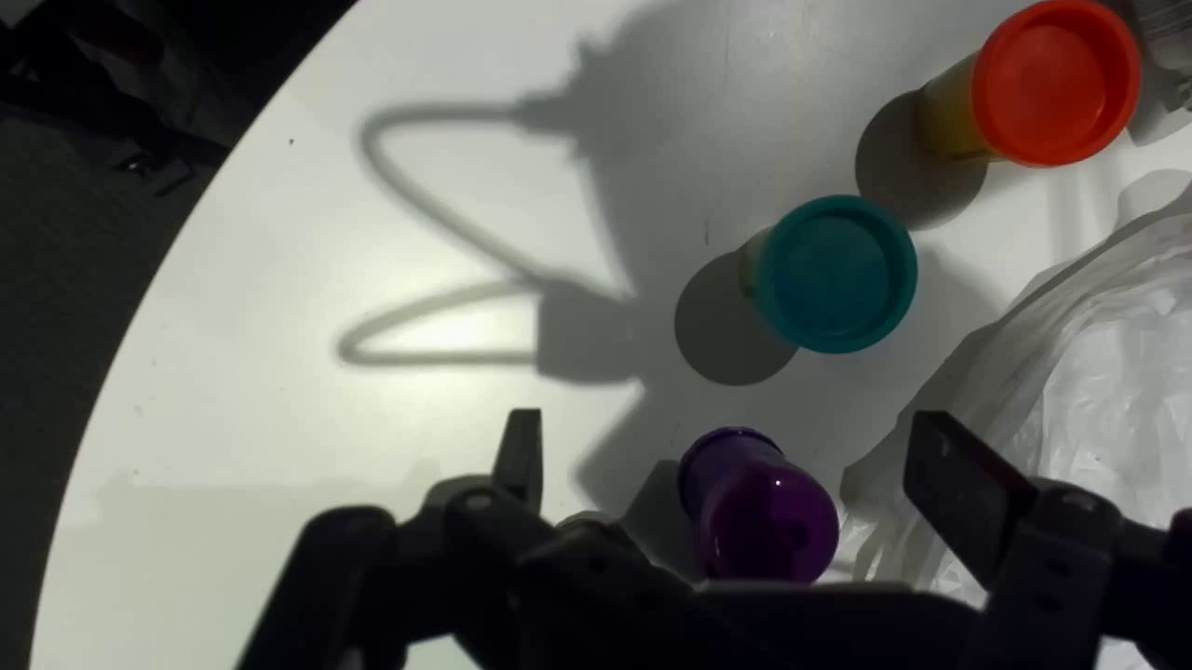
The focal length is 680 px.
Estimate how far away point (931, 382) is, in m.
0.285
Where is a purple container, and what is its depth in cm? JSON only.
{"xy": [768, 512], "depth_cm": 22.1}
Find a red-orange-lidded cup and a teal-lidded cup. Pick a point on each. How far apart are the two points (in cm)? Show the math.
Red-orange-lidded cup: pixel (1057, 84), depth ≈ 21.9 cm
Teal-lidded cup: pixel (836, 274), depth ≈ 22.1 cm
Difference in the image plane ≈ 9.3 cm
Depth difference = 22.1 - 21.9 = 0.2 cm
Distance = √(difference in the image plane² + depth difference²) = √(9.3² + 0.2²) = 9.3 cm
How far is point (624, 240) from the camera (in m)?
0.268
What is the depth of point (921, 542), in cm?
26.3
